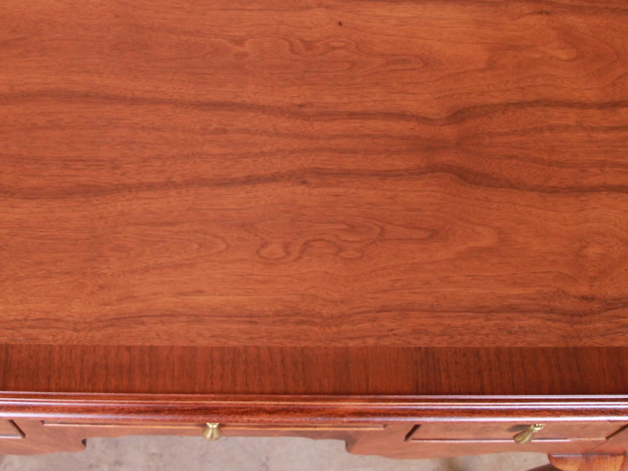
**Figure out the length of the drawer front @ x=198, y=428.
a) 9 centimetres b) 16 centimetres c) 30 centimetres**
c

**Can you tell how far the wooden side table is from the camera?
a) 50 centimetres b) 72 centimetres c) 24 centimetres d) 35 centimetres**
b

